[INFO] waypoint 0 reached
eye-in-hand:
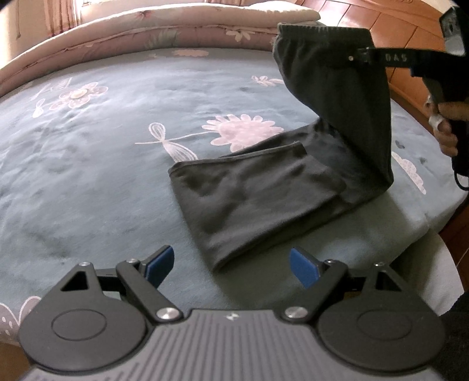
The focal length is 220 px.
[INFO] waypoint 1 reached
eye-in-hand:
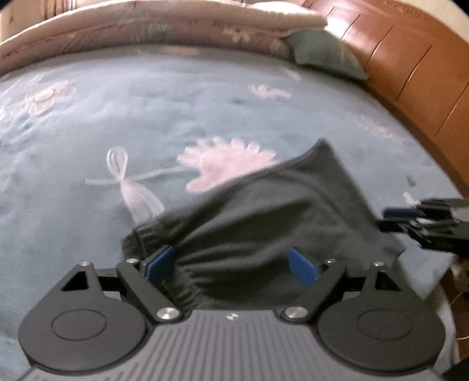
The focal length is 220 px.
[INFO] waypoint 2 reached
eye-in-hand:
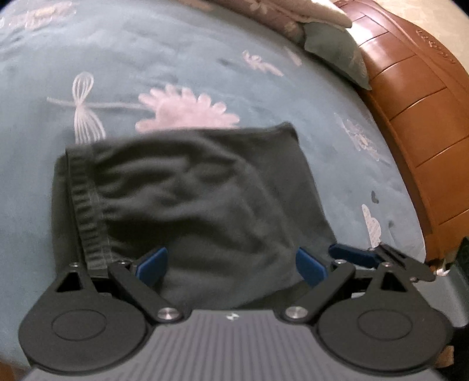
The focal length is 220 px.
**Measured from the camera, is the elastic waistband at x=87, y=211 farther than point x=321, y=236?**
no

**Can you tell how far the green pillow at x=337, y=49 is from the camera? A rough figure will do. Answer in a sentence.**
The green pillow at x=337, y=49 sits 28 inches from the camera.

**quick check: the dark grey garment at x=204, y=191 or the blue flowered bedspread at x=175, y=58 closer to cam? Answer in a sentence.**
Measured from the camera, the closer of the dark grey garment at x=204, y=191 and the blue flowered bedspread at x=175, y=58 is the dark grey garment.

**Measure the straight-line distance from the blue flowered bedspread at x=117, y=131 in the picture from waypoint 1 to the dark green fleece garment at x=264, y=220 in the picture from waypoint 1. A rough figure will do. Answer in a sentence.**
The blue flowered bedspread at x=117, y=131 in the picture from waypoint 1 and the dark green fleece garment at x=264, y=220 in the picture from waypoint 1 sit about 10 inches from each other.

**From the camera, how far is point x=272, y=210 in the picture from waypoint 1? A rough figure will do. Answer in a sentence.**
Point x=272, y=210 in the picture from waypoint 1 has a depth from the camera of 8 inches.

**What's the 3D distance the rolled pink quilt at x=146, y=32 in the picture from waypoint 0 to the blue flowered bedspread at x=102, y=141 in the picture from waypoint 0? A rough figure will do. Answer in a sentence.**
The 3D distance between the rolled pink quilt at x=146, y=32 in the picture from waypoint 0 and the blue flowered bedspread at x=102, y=141 in the picture from waypoint 0 comes to 29 inches.

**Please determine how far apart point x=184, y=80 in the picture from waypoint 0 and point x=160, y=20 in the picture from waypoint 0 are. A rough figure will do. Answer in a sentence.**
The straight-line distance between point x=184, y=80 in the picture from waypoint 0 and point x=160, y=20 in the picture from waypoint 0 is 20 inches.

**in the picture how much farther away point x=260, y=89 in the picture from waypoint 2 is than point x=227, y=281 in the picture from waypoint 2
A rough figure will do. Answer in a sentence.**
The additional distance from the camera to point x=260, y=89 in the picture from waypoint 2, beyond point x=227, y=281 in the picture from waypoint 2, is 8 inches.

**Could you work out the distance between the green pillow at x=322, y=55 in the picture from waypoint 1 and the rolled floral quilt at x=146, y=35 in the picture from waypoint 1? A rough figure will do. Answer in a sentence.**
A string stretched from the green pillow at x=322, y=55 in the picture from waypoint 1 to the rolled floral quilt at x=146, y=35 in the picture from waypoint 1 would measure 29 inches.

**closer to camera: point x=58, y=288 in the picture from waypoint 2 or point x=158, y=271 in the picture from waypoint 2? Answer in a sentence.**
Out of point x=58, y=288 in the picture from waypoint 2 and point x=158, y=271 in the picture from waypoint 2, closest to the camera is point x=58, y=288 in the picture from waypoint 2.

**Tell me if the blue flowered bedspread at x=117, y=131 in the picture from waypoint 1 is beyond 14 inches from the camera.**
no

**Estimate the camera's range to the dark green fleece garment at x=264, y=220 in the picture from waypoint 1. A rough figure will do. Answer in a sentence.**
The depth of the dark green fleece garment at x=264, y=220 in the picture from waypoint 1 is 7 inches.

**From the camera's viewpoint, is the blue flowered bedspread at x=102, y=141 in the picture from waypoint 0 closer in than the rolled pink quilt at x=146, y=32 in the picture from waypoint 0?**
yes

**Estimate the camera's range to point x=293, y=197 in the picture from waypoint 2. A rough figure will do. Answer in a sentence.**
The picture puts point x=293, y=197 in the picture from waypoint 2 at a depth of 10 inches.

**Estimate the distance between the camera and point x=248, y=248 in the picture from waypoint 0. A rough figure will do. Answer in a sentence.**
Point x=248, y=248 in the picture from waypoint 0 lies at roughly 8 inches from the camera.

